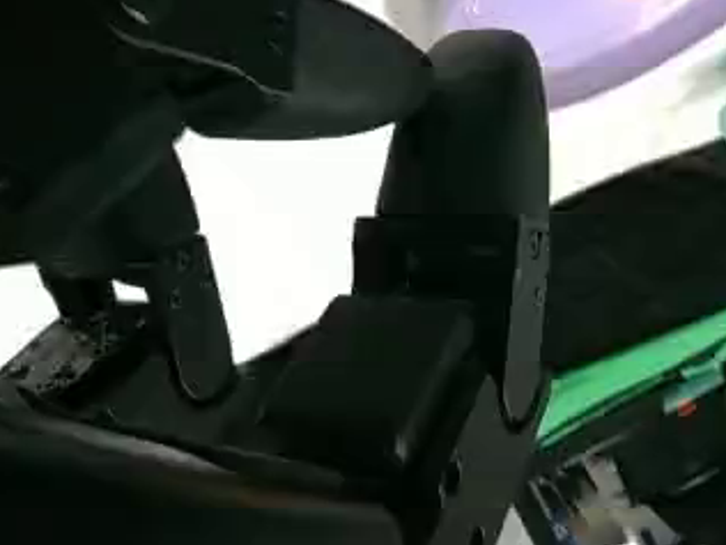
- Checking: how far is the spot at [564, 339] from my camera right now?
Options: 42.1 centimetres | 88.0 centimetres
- 88.0 centimetres
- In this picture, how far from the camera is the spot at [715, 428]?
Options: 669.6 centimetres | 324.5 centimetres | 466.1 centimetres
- 324.5 centimetres
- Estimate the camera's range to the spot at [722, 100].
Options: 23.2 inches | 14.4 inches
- 23.2 inches
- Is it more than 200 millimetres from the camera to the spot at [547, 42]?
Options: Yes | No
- Yes
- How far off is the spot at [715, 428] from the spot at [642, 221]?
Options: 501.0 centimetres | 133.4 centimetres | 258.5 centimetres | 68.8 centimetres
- 258.5 centimetres
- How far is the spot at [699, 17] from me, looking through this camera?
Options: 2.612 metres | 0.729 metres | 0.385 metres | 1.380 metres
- 0.385 metres
